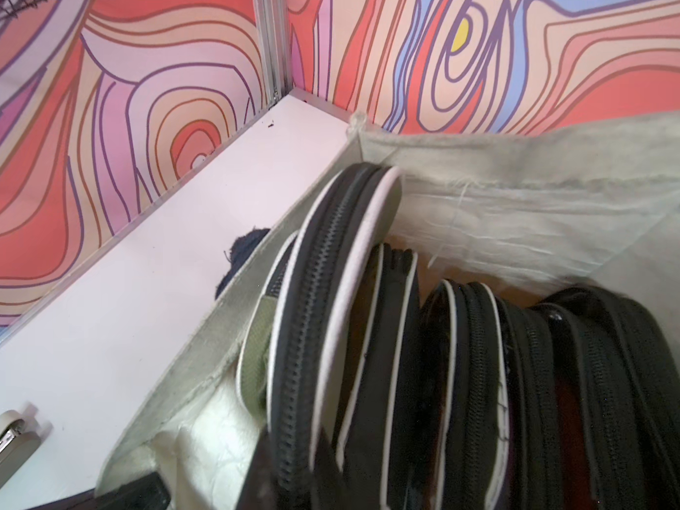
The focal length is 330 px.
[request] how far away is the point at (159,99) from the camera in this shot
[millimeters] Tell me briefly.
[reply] The distance between the lens and the point at (159,99) is 411 mm.
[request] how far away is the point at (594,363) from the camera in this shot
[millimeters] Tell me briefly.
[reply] The distance between the lens and the point at (594,363) is 172 mm.
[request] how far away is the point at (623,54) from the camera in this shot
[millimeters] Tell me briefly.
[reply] The distance between the lens and the point at (623,54) is 336 mm.
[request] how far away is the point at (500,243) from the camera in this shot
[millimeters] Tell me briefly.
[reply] The distance between the lens and the point at (500,243) is 196 mm.
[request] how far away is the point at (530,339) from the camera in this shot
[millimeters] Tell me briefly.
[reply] The distance between the lens and the point at (530,339) is 176 mm.
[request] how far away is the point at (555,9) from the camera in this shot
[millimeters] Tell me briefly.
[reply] The distance between the lens and the point at (555,9) is 339 mm.
